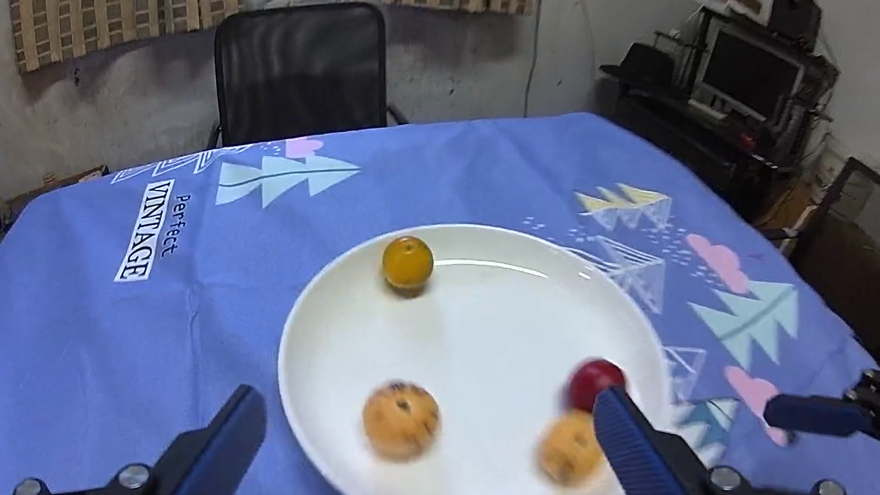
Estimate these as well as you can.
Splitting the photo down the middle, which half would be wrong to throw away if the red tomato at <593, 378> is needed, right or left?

Right

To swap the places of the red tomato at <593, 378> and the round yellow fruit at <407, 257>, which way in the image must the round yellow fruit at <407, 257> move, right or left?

Right

